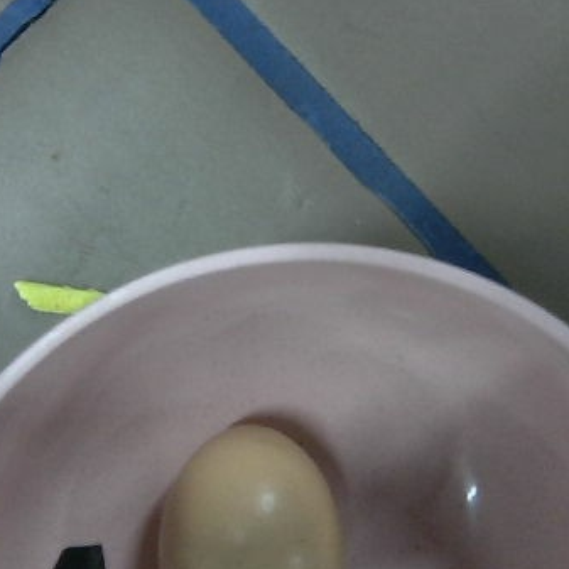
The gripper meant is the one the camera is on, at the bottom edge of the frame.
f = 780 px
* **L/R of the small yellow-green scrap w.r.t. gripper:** Left.
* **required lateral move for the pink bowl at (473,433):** Right.
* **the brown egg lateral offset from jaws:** Left by 1.8 cm.
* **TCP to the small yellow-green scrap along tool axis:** 4.8 cm.
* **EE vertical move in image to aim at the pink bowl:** Up.
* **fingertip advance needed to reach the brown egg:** 1.2 cm.
